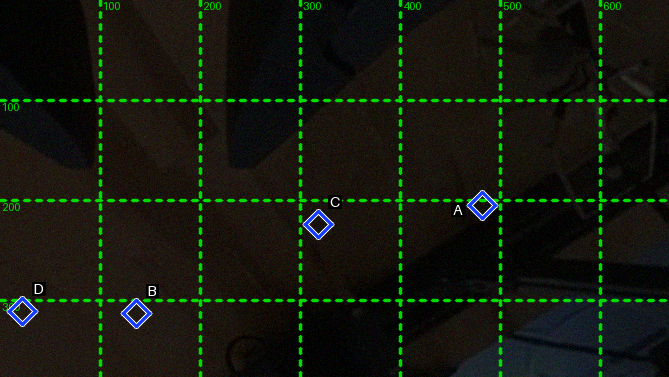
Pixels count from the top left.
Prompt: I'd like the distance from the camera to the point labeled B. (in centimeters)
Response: Approx. 53 cm.

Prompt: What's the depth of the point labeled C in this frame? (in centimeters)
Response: Approx. 56 cm.

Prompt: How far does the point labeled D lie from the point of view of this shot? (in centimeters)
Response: Approx. 48 cm.

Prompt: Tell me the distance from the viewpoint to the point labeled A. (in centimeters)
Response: Approx. 62 cm.

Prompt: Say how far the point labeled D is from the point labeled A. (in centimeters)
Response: Approx. 37 cm.

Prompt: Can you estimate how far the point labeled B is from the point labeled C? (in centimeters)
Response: Approx. 15 cm.

